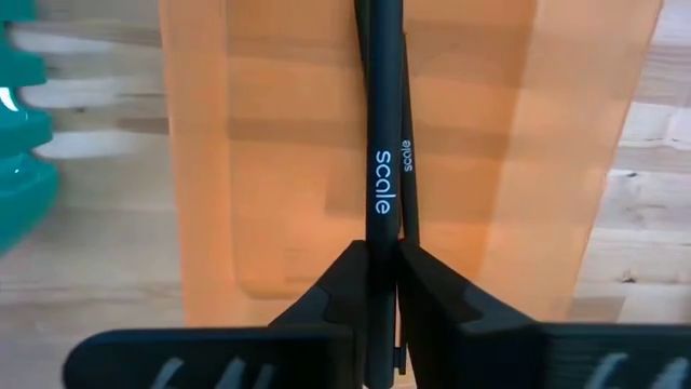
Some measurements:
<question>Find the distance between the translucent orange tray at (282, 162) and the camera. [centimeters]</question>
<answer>Roughly 19.9 cm from the viewpoint.</answer>
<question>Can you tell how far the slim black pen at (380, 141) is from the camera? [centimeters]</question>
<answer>Roughly 9.3 cm.</answer>
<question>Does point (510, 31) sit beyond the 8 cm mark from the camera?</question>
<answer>yes</answer>
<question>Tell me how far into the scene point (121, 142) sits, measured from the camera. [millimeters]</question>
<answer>That's 182 mm.</answer>
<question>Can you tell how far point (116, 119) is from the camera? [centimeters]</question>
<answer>Looks like 17.7 cm.</answer>
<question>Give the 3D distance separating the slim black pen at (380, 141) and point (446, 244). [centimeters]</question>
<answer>~16.2 cm</answer>
